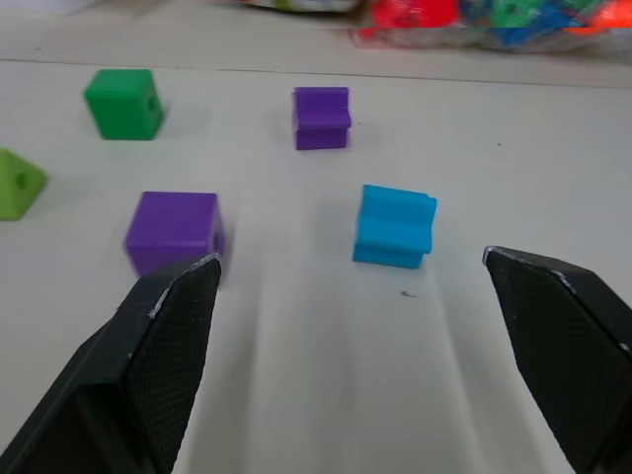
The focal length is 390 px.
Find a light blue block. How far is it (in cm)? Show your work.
Position in the image: (394, 226)
Endpoints: (389, 264), (401, 189)
Size in pixels = sqrt((401 - 389)^2 + (264 - 189)^2) = 76 px
Real size: about 3.3 cm
Depth = focal length * real size / size in pixels = 390 * 3.3 / 76 = 16.9 cm
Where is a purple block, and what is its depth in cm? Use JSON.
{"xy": [174, 230], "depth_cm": 14.1}
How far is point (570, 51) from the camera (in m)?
0.372
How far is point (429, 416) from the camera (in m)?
0.128
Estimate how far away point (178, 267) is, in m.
0.081
